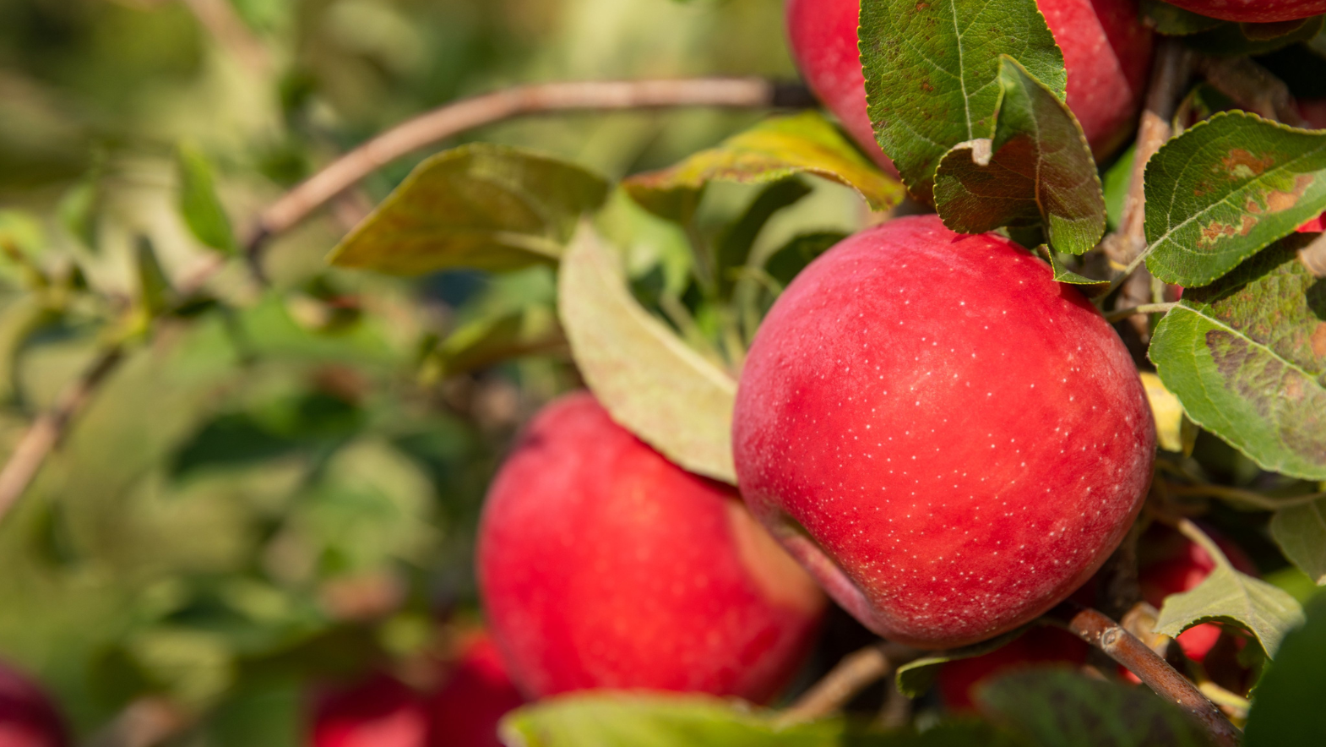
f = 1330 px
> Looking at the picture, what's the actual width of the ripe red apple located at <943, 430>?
About 7.3 centimetres
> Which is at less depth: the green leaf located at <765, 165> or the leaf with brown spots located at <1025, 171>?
The leaf with brown spots
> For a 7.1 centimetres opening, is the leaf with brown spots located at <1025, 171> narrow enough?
Yes
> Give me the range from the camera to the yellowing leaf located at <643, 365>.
About 30.4 centimetres
